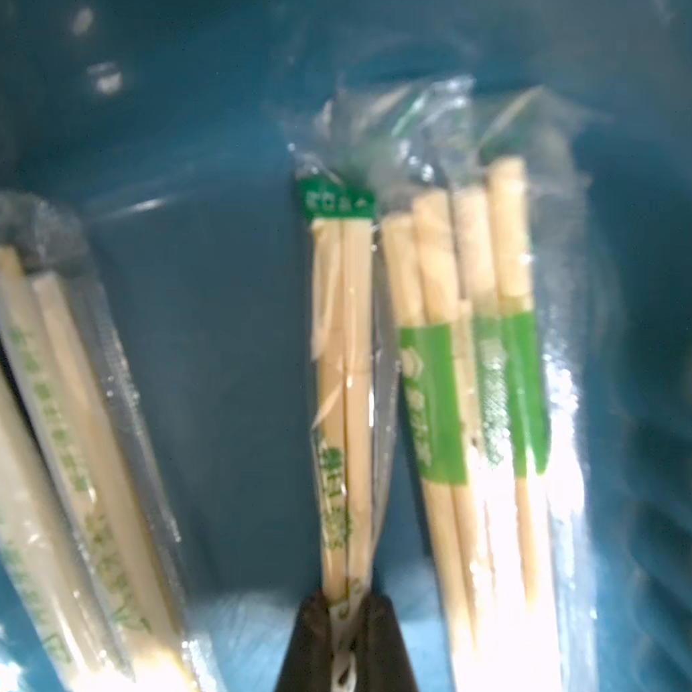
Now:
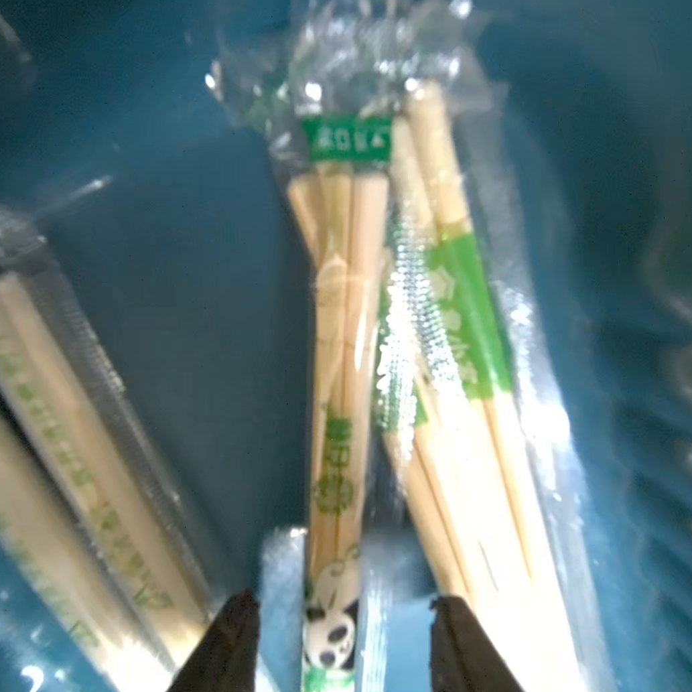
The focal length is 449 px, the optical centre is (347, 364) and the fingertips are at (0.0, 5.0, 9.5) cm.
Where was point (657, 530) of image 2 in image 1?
[661, 635]
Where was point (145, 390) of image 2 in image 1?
[159, 409]
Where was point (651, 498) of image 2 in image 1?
[660, 602]
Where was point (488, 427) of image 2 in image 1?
[516, 501]
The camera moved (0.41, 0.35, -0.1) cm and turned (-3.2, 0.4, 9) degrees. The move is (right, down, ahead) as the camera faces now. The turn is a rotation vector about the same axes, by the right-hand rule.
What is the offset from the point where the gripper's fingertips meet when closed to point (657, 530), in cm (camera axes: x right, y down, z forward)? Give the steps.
In image 1: (661, 635)
Lens distortion: small
With the camera's turn undone = (661, 635) rotated by (3.2, -0.4, -9) degrees = (683, 551)
Disparity in x = 683 − 657 = 26 px
Pixels from centre = 683 − 347 = 336 px
Depth = (focal length × move right − pixels from centre × move ahead) / disparity = (449 × 0.41 − 336 × (-0.1)) / 26 = (184.09 − (-33.6)) / 26 = 217.69 / 26 = 8.4 cm
Right of the camera ≈ 5.8 cm
Down from the camera ≈ 2.9 cm
Offset = (right, down, depth) − fingertips = (5.8, 2.9, 8.4) − (0.0, 5.0, 9.5) = (5.8, -2.1, -1.1) cm
If I closed now, would that point be between the fingertips? no
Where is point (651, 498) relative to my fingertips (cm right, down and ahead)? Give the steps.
In image 1: (660, 602)
Lens distortion: small, but non-square pixels can throw off triangulation
Depth ≈ 8.8 cm
Right of the camera ≈ 5.9 cm
Down from the camera ≈ 2.4 cm
Offset = (right, down, depth) − fingertips = (5.9, 2.4, 8.8) − (0.0, 5.0, 9.5) = (5.9, -2.6, -0.7) cm
If I closed now, would that point be between the fingertips? no
